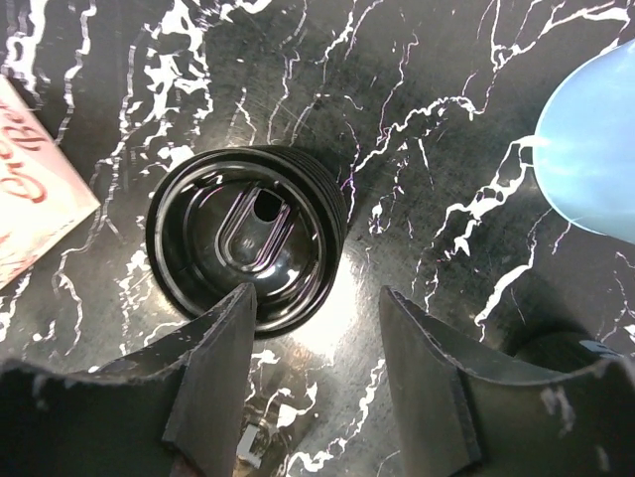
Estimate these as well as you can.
If pixels are streamed from the bottom row upward, does the pale blue cup at [595, 149] arrive after the black ribbed coffee cup at [246, 238]?
Answer: yes
If the black ribbed coffee cup at [246, 238] were moved halfway toward the pale blue cup at [595, 149], would it then be right of the pale blue cup at [595, 149] in the camera's view?
Answer: no
Is it false or true that the black ribbed coffee cup at [246, 238] lies on the side of the pale blue cup at [595, 149] opposite the left?
Answer: false
